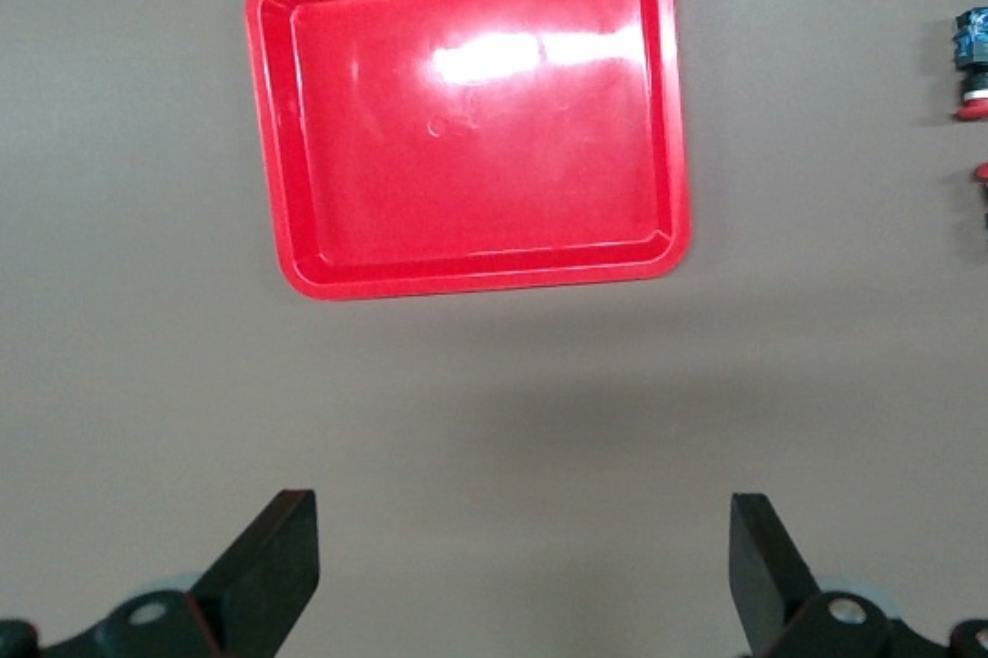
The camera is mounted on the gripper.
Operator: You're trying to reach the red tray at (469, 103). Move left or right? Answer in JSON.
Robot: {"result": "left"}
Operator: Relative to the claw's center line in the wrist camera, how far up or down is the red tray? [meters] Answer in JSON. Positive means up.
Robot: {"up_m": 0.139}
Operator: What's the forward offset of the red tray from the fingertips along the tool axis? [meters] Answer in JSON.
Robot: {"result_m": 0.418}
